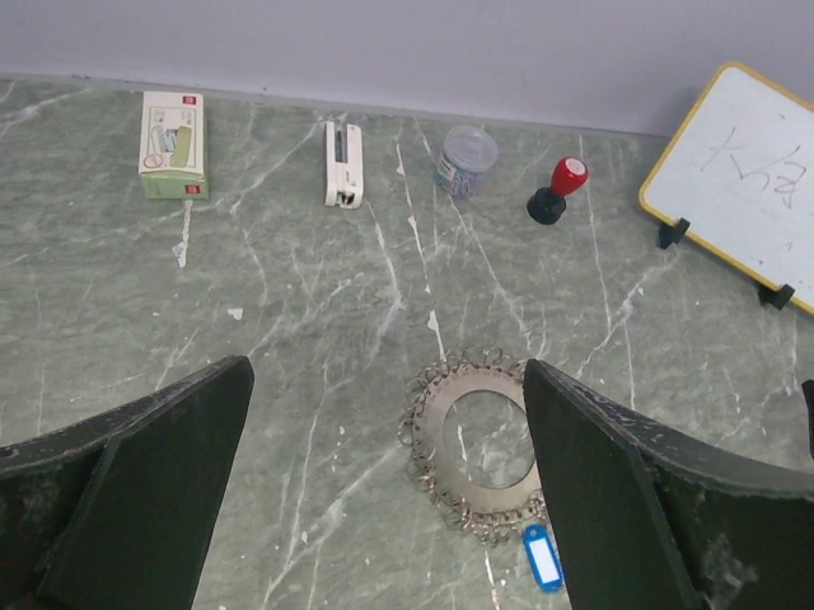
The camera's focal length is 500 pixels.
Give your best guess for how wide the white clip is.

37 millimetres

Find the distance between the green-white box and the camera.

468 millimetres

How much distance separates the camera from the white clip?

526 millimetres

